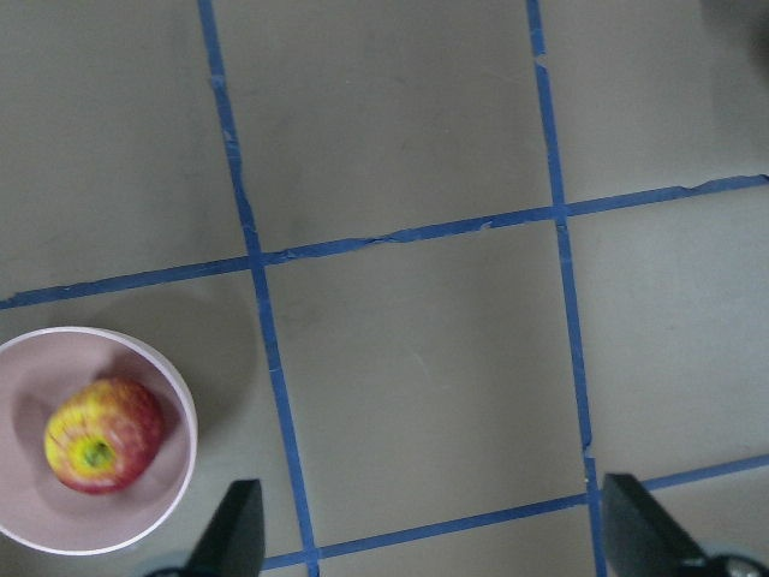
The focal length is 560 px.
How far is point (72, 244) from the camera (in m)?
0.399
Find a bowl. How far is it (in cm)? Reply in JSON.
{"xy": [46, 363], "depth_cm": 39.4}
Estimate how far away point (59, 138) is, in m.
0.389
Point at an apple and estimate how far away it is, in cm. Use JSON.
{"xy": [105, 432], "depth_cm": 35.5}
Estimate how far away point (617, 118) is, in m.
0.428
